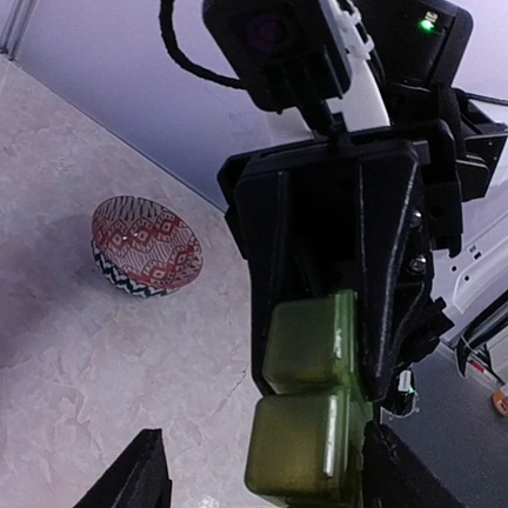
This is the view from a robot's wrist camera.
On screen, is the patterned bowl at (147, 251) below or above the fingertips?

above

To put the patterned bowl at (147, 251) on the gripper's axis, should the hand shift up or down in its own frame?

down

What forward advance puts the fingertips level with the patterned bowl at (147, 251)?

32.4 cm

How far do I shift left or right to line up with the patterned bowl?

left by 12.0 cm

